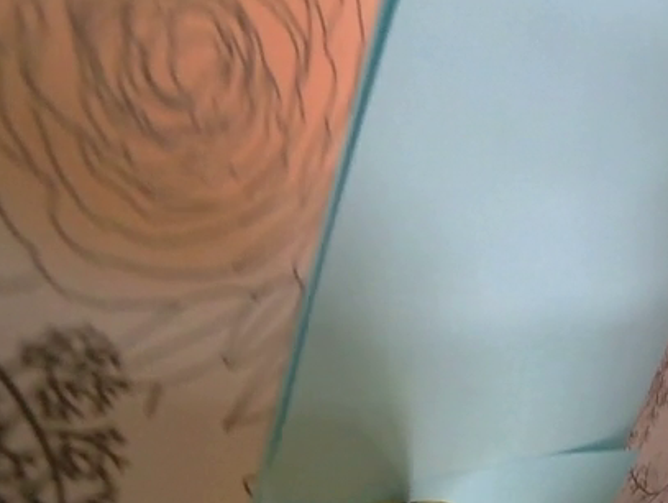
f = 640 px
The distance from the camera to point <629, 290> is 12 cm.
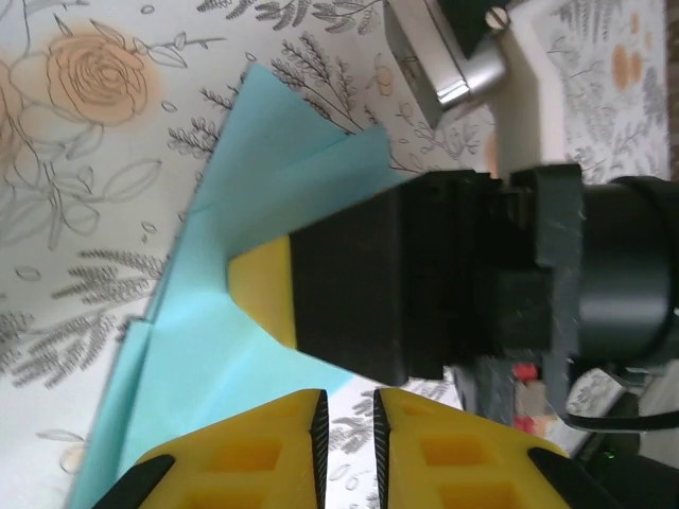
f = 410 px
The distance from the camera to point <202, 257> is 15 cm.
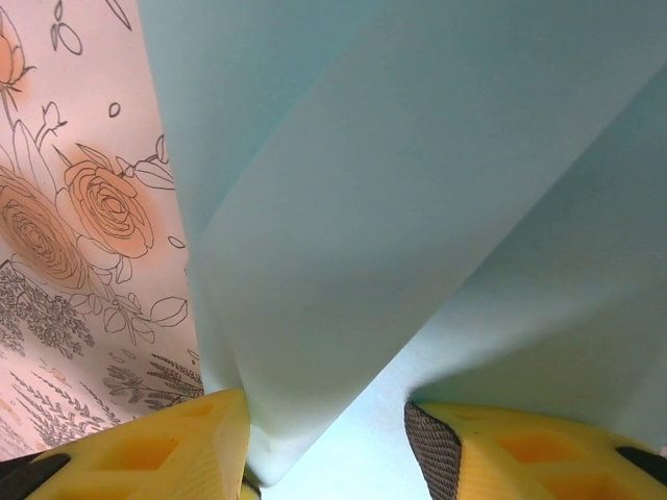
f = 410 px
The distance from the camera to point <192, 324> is 11 cm.
